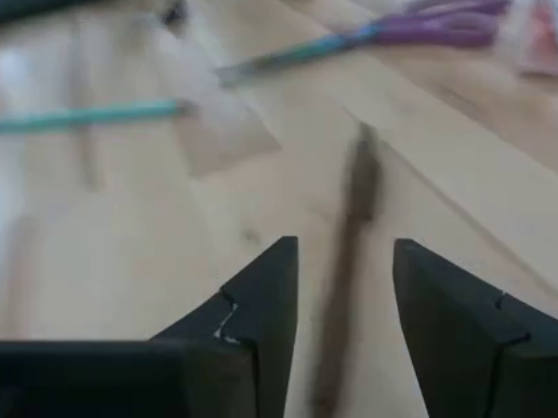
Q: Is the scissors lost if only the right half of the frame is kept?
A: no
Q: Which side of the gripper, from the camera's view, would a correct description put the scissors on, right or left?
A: right
